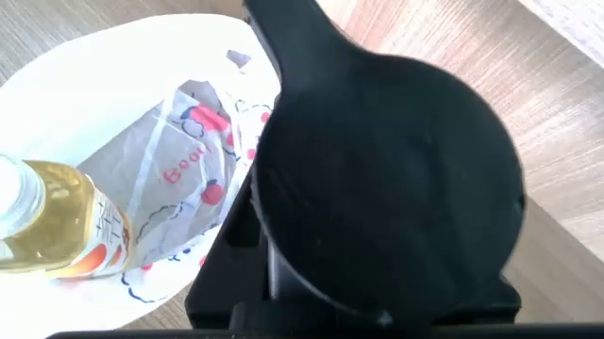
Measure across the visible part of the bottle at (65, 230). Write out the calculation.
Real size ~ 7.3 cm
Edges: (65, 165), (65, 277)
Size in pixels = 277 - 165 = 112 px
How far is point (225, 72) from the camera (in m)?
0.359
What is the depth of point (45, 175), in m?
0.173
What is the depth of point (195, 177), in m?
0.340
